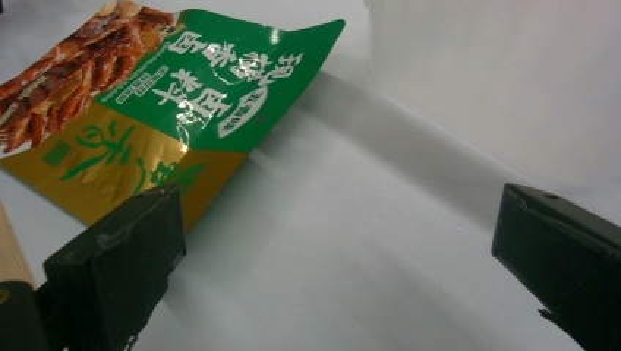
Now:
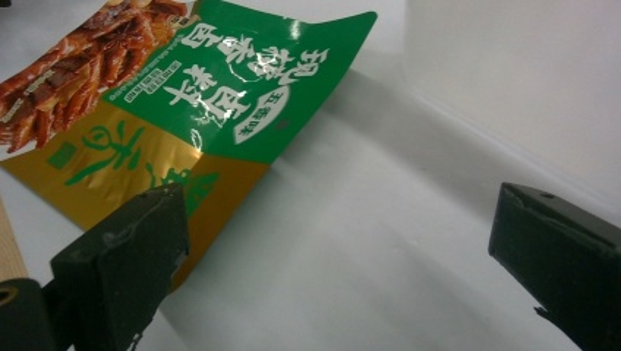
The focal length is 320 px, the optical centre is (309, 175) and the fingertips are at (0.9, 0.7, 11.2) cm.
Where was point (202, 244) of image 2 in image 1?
[189, 223]
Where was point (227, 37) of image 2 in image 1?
[211, 43]
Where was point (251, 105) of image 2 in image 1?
[233, 104]
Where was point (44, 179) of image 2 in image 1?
[40, 175]
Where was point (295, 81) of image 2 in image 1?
[272, 82]
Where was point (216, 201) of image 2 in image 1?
[201, 186]
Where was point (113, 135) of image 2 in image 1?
[105, 133]
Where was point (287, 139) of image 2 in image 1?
[264, 132]
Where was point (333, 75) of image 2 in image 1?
[306, 76]
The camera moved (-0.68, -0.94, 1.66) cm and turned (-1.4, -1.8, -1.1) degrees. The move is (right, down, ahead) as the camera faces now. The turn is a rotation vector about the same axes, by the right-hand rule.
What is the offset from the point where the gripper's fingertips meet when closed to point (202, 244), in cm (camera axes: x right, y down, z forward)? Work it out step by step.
Same point in image 1: (189, 223)
Lens distortion: small
Corrected for the turn = (189, 223) rotated by (1.4, 1.8, 1.1) degrees = (200, 212)
Parallax in y = 212 - 244 = -32 px
Pixels from centre = 212 - 175 = 37 px
Depth = (focal length · move down - pixels from centre · move ahead) / parallax = (320 · (-0.94) - 37 · 1.66) / (-32) = (-300.8 - 61.42) / (-32) = -362.22 / (-32) = 11.3 cm
Right of the camera = (x - centre x) · depth / focal length = (202 - 309) · 11.3 / 320 = -3.8 cm
Down from the camera = (y - centre y) · depth / focal length = (244 - 175) · 11.3 / 320 = 2.4 cm
From the fingertips = (right, down, depth) - fingertips = (-3.8, 2.4, 11.3) - (0.9, 0.7, 11.2) = (-4.7, 1.7, 0.1) cm
Between the fingers? maybe
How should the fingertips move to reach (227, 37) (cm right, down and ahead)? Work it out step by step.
Same point in image 1: (211, 43)
Lens distortion: small
Corrected for the turn = (211, 43) rotated by (1.4, 1.8, 1.1) degrees = (224, 33)
Parallax in y = 33 - 37 = -4 px, too small to triangulate
Depth ≈ 19.5 cm
Right of the camera = (x - centre x) · depth / focal length = (227 - 309) · 19.5 / 320 = -5.0 cm
Down from the camera = (y - centre y) · depth / focal length = (37 - 175) · 19.5 / 320 = -8.4 cm
From the fingertips = (right, down, depth) - fingertips = (-5.0, -8.4, 19.5) - (0.9, 0.7, 11.2) = (-5.9, -9.1, 8.3) cm
Between the fingers? no
